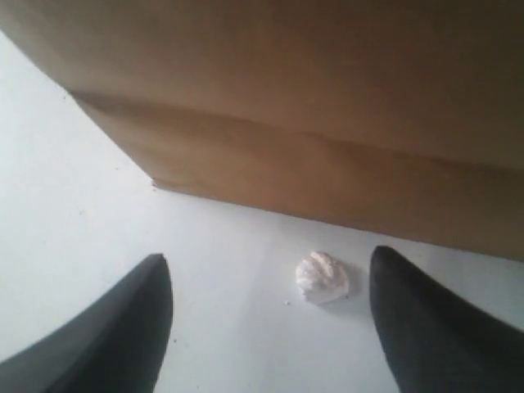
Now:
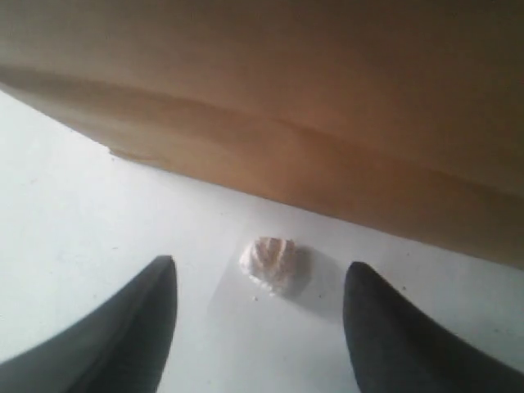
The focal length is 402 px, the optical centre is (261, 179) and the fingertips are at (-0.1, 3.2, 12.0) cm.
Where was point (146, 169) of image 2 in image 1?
[182, 197]
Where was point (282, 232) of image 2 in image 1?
[317, 248]
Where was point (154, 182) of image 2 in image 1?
[192, 209]
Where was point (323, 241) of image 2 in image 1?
[360, 253]
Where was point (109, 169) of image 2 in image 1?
[150, 198]
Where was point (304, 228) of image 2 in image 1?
[337, 243]
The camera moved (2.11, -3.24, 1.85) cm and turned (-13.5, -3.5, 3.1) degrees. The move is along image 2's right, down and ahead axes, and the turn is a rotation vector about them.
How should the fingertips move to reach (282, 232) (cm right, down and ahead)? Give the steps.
Match in image 1: (317, 248)
Lens distortion: small
Corrected for the turn = (317, 248) rotated by (13.5, 3.5, -3.1) degrees = (343, 149)
Parallax in y = 149 - 232 = -83 px
Pixels from centre = 149 - 179 = -30 px
Depth = (focal length * move down - pixels from centre * move ahead) / parallax = (402 * (-3.24) - (-30) * 1.85) / (-83) = (-1302.48 - (-55.5)) / (-83) = -1246.98 / (-83) = 15.0 cm
Right of the camera = (x - centre x) * depth / focal length = (282 - 261) * 15.0 / 402 = 0.8 cm
Down from the camera = (y - centre y) * depth / focal length = (232 - 179) * 15.0 / 402 = 2.0 cm
Offset = (right, down, depth) - fingertips = (0.8, 2.0, 15.0) - (-0.1, 3.2, 12.0) = (0.9, -1.2, 3.0) cm
Between the fingers? no
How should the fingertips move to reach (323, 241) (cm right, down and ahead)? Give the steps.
Match in image 1: (360, 253)
Lens distortion: small
Corrected for the turn = (360, 253) rotated by (13.5, 3.5, -3.1) degrees = (386, 152)
Parallax in y = 152 - 241 = -89 px
Pixels from centre = 152 - 179 = -27 px
Depth = (focal length * move down - pixels from centre * move ahead) / parallax = (402 * (-3.24) - (-27) * 1.85) / (-89) = (-1302.48 - (-49.95)) / (-89) = -1252.53 / (-89) = 14.1 cm
Right of the camera = (x - centre x) * depth / focal length = (323 - 261) * 14.1 / 402 = 2.2 cm
Down from the camera = (y - centre y) * depth / focal length = (241 - 179) * 14.1 / 402 = 2.2 cm
Offset = (right, down, depth) - fingertips = (2.2, 2.2, 14.1) - (-0.1, 3.2, 12.0) = (2.3, -1.0, 2.1) cm
Between the fingers? no
